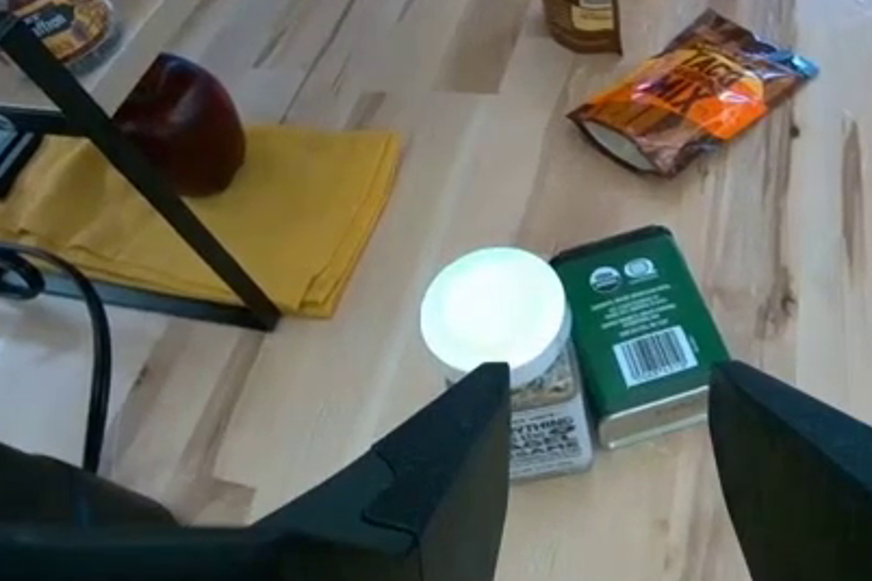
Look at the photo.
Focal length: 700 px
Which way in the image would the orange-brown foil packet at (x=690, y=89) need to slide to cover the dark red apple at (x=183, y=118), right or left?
left

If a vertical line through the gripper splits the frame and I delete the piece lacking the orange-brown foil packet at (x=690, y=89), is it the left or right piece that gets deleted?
left

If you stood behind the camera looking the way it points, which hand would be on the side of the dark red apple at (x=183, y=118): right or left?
left

